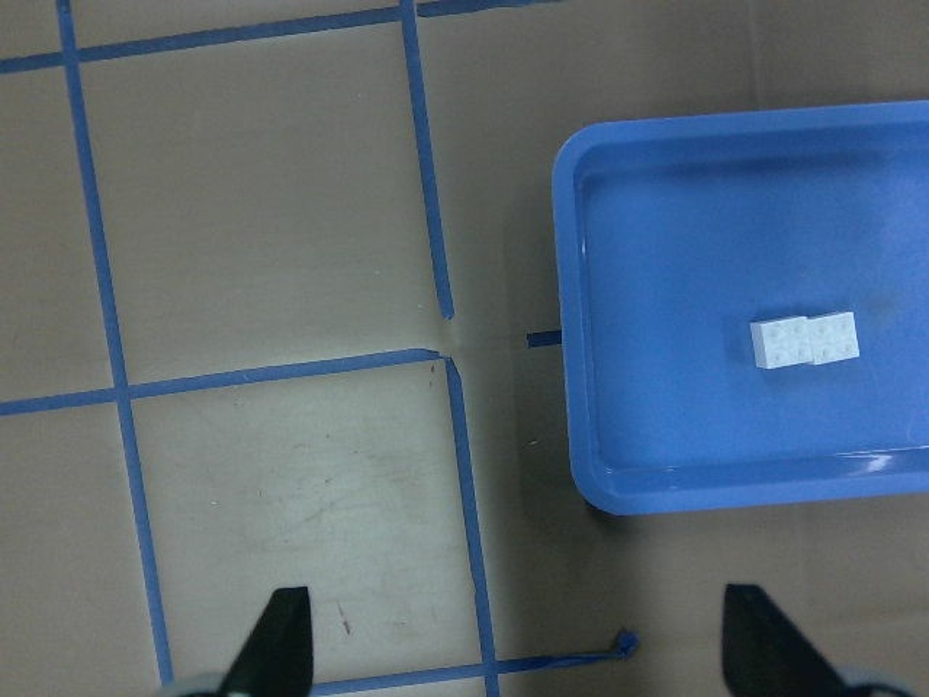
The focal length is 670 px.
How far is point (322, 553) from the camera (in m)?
0.496
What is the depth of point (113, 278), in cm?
48.4
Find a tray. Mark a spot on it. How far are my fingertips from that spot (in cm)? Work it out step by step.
Where the fingertips would meet: at (520, 592), depth ≈ 16.0 cm
Tray: at (704, 225), depth ≈ 48.0 cm
Ahead = object depth − fingertip depth = 48.0 − 16.0 = 32.0 cm
Right of the fingertips ≈ 15.5 cm
Down from the fingertips ≈ -14.6 cm
Total distance = √(ahead² + right² + down²) = √(32.0² + 15.5² + (-14.6)²) = 38.4 cm
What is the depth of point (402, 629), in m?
0.499
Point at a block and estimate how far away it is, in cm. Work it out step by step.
Pixel: (778, 340)
Edge pixels: (754, 346), (807, 338)
Apparent span = √((807 − 754)² + (346 − 338)²) = 54 px
Actual span ≈ 3.5 cm
Distance = focal length × actual span ÷ apparent span = 670 × 3.5 ÷ 54 = 43.4 cm
